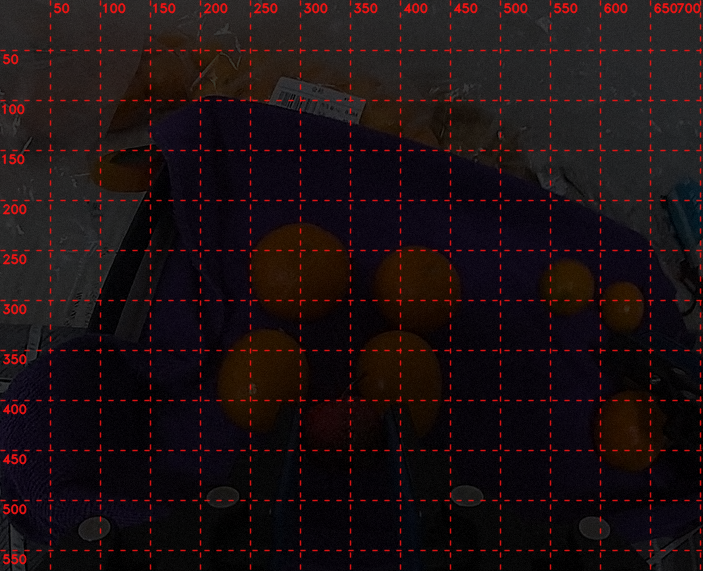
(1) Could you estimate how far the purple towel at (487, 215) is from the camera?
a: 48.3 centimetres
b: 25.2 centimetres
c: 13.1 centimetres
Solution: b
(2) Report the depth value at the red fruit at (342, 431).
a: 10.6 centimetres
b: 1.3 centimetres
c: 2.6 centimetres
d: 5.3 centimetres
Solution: a
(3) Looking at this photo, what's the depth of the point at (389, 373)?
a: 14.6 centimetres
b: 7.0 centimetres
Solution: a
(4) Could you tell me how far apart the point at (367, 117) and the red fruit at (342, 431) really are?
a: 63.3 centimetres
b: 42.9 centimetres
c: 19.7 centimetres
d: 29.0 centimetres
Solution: c
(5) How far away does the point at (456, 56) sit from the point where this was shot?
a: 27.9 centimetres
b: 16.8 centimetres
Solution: a
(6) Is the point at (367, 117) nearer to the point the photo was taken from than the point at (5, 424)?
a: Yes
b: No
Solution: b
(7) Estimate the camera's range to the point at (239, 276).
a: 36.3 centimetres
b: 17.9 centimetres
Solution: b
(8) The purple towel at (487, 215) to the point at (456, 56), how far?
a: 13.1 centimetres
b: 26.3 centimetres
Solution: a
